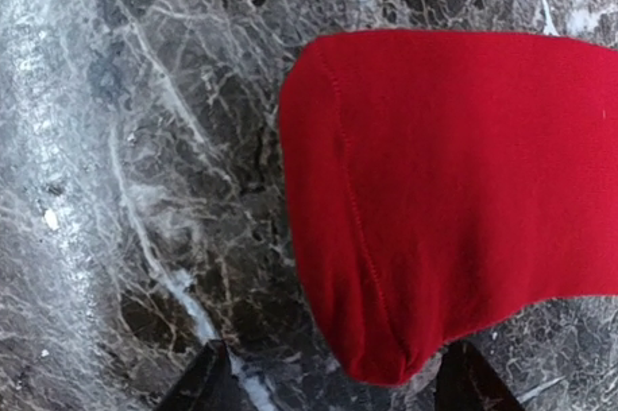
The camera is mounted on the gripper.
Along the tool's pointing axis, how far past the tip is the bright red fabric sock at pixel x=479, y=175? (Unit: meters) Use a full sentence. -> The forward offset of the bright red fabric sock at pixel x=479, y=175 from the gripper's fingertips along the tool axis is 0.046m.
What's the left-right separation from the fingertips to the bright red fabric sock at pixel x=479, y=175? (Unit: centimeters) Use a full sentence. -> The side-to-side move that centers the gripper on the bright red fabric sock at pixel x=479, y=175 is 3.4cm to the right.
